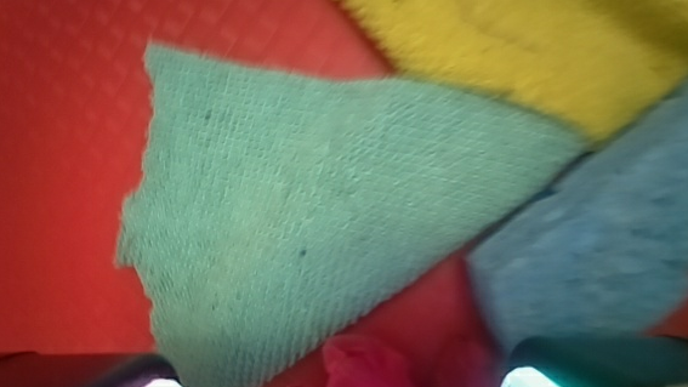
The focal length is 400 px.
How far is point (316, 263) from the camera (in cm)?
9.1
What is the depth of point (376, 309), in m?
0.096
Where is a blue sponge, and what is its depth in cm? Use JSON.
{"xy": [617, 238], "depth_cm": 6.8}
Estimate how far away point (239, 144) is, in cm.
10.1
